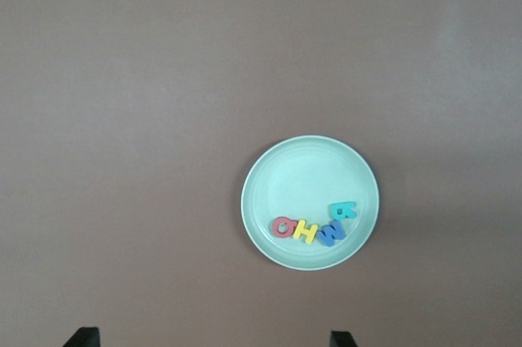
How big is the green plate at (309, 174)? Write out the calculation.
True size ≈ 19.8 cm
Edge pixels: (261, 251), (358, 155)
Apparent size = √((358 − 261)² + (251 − 155)²) = 136 px
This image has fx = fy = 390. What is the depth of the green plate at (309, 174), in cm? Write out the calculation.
Depth = focal length × true size ÷ apparent size = 390 × 19.8 ÷ 136 = 56.8 cm
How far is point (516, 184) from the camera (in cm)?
57.5
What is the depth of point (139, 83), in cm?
56.7
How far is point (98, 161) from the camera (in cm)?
59.0
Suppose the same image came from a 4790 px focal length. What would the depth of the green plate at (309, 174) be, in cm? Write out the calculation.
Depth = focal length × true size ÷ apparent size = 4790 × 19.8 ÷ 136 = 697.4 cm
